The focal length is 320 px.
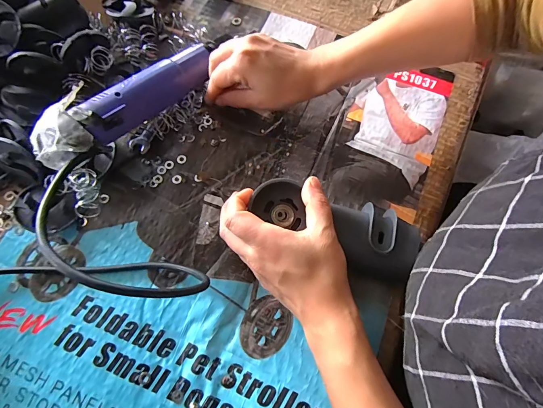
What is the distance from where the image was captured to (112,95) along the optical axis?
1.004 ft

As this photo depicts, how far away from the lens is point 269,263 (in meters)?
0.261

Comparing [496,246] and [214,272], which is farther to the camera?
[214,272]

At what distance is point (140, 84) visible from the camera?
1.047 feet

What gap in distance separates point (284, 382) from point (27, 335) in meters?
0.240

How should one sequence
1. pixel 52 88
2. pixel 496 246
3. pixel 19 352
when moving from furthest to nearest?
pixel 52 88
pixel 19 352
pixel 496 246

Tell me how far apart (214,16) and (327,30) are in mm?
151

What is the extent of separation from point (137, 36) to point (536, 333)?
460 millimetres

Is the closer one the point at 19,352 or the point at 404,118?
the point at 19,352

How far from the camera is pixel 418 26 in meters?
0.286

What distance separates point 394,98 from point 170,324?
35.6cm

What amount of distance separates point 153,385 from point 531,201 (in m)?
0.323

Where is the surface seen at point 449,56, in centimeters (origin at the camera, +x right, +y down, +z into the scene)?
(16.7, -13.9, 30.3)

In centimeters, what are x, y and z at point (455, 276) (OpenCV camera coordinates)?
(12.1, 4.7, 21.1)

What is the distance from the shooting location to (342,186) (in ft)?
1.166

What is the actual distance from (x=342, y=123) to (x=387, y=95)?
0.220 ft

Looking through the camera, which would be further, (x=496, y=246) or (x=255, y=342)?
(x=255, y=342)

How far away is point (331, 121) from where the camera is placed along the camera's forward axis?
38.6 centimetres

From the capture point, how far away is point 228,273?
32.3 cm

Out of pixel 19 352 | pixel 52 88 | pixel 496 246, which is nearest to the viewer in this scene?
pixel 496 246

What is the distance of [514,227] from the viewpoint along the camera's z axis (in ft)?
0.636

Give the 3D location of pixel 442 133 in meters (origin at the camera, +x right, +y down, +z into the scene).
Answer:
(0.200, -0.082, 0.375)

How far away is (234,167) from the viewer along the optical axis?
1.181 ft
